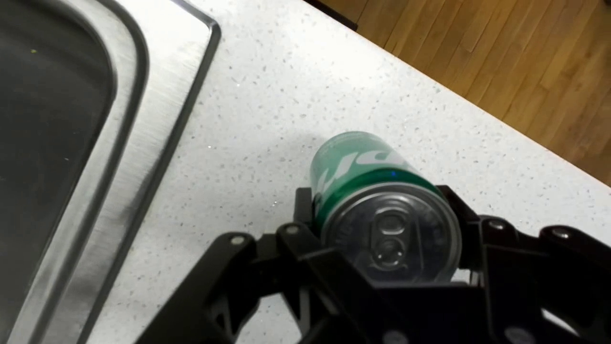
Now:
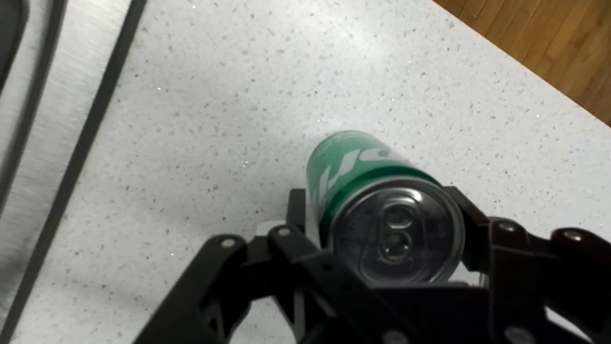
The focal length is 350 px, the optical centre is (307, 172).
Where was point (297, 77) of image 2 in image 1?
[316, 135]
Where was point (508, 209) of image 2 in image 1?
hidden
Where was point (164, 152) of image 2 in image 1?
[210, 196]
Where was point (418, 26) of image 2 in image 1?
[411, 93]
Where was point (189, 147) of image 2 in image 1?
[230, 191]
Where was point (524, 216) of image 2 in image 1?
hidden
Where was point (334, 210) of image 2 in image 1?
moved
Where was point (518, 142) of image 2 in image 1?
[499, 181]
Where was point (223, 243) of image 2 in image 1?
on the gripper
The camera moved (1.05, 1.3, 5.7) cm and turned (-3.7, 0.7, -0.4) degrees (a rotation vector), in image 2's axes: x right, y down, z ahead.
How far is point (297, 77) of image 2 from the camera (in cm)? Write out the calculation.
Same point in image 1: (316, 135)
Lens distortion: small
Corrected for the turn = (316, 135) rotated by (3.7, -0.7, 0.4) degrees = (312, 112)
Shift in y = 112 − 77 = 35 px
Pixels from centre = 112 − 172 = -60 px
Depth = (focal length × move down − pixels from centre × move ahead) ÷ shift = (350 × 1.3 − (-60) × 5.7) ÷ 35 = (455 − (-342)) ÷ 35 = 797 ÷ 35 = 22.8 cm
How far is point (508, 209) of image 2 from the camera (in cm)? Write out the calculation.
Same point in image 1: hidden, so can't triangulate
Depth ≈ 30.5 cm
